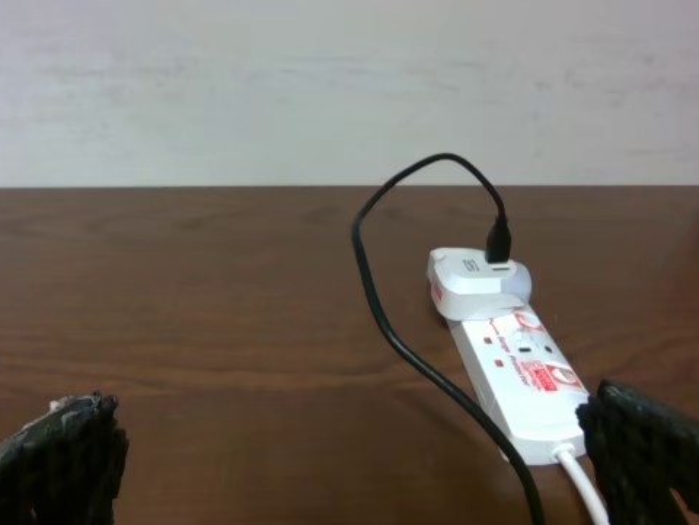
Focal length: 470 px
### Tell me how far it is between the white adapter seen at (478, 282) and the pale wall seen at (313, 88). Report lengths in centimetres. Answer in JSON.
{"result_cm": 32.5}

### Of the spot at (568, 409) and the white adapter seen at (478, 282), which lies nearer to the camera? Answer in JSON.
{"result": "spot at (568, 409)"}

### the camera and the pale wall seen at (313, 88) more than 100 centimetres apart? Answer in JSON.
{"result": false}

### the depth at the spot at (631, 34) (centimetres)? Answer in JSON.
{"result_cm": 54.7}

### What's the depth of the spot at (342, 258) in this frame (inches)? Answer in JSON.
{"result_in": 18.0}

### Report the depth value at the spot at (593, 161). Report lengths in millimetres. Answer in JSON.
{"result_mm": 625}

